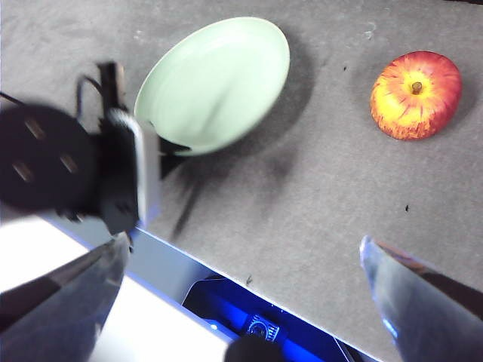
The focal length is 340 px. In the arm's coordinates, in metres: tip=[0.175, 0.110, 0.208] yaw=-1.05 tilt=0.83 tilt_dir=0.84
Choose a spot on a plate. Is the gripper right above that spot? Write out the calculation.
Plate: at (215, 79)
Spot straight below the gripper: (316, 291)
Offset right in the picture ≈ -0.105 m
Offset up in the picture ≈ 0.253 m
Picture right, in the arm's axes = (cos(yaw), sin(yaw)) = (cos(-1.05), sin(-1.05)) = (0.498, -0.867)
Picture up, in the arm's axes = (-sin(yaw), cos(yaw)) = (0.867, 0.498)
Move = offset right × picture right + offset up × picture up = -0.105 × (0.498, -0.867) + 0.253 × (0.867, 0.498) = (0.167, 0.217) m
Goal = tip + move = (0.175, 0.110) + (0.167, 0.217) = (0.342, 0.327) m
Length of the move = √(0.167² + 0.217²) = 0.274 m
Lined up (within 0.02 m)? 0.274 ≥ 0.02, so no
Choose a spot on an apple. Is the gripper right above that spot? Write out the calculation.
Apple: at (416, 94)
Spot straight below the gripper: (316, 291)
Offset right in the picture ≈ 0.099 m
Offset up in the picture ≈ 0.145 m
Picture right, in the arm's axes = (cos(yaw), sin(yaw)) = (cos(-1.05), sin(-1.05)) = (0.498, -0.867)
Picture up, in the arm's axes = (-sin(yaw), cos(yaw)) = (0.867, 0.498)
Move = offset right × picture right + offset up × picture up = 0.099 × (0.498, -0.867) + 0.145 × (0.867, 0.498) = (0.175, -0.014) m
Goal = tip + move = (0.175, 0.110) + (0.175, -0.014) = (0.350, 0.096) m
Length of the move = √(0.175² + (-0.014)²) = 0.176 m
Lined up (within 0.02 m)? 0.176 ≥ 0.02, so no
